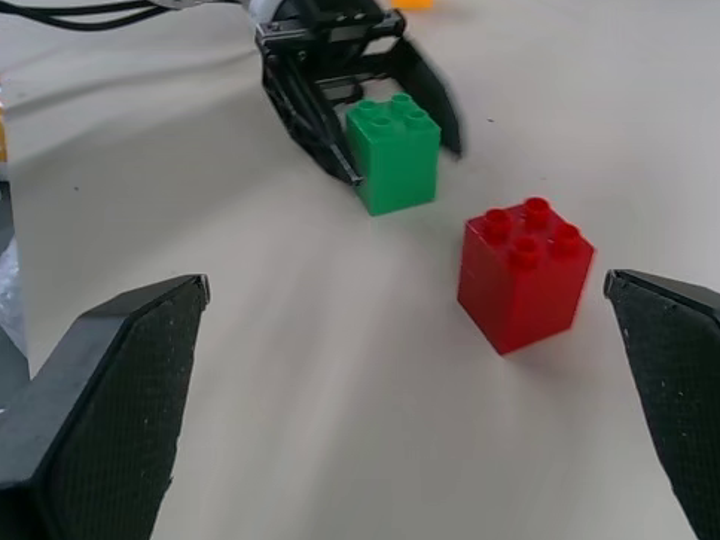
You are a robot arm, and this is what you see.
From where the picture was taken, the red cube located at 521,272 is about 18 centimetres away.
The estimated width of the red cube located at 521,272 is 5 centimetres.
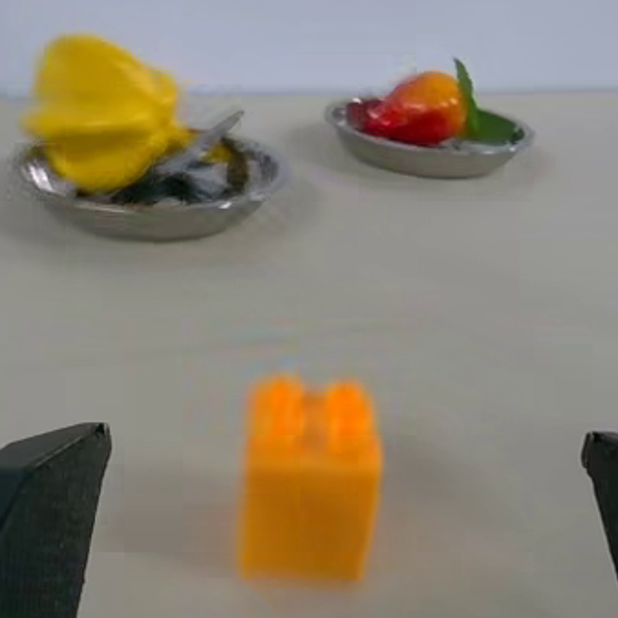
From where the picture was taken, the orange cube located at 309,481 is about 18 centimetres away.
The estimated width of the orange cube located at 309,481 is 3 centimetres.
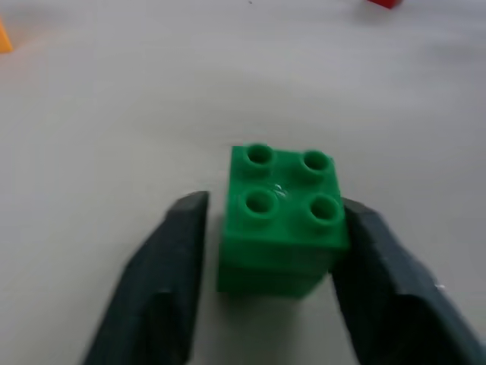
From where the picture was taken, the studded green cube located at 281,229 is about 8 centimetres away.
The estimated width of the studded green cube located at 281,229 is 3 centimetres.
